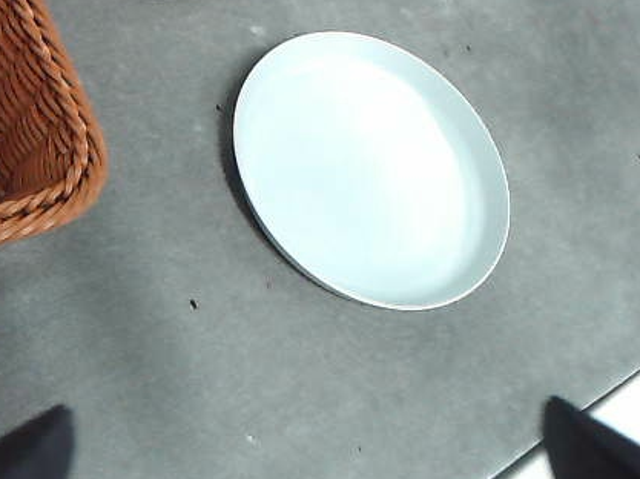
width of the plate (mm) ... 187
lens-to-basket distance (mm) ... 314
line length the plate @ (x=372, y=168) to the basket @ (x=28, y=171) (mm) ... 205
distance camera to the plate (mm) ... 434
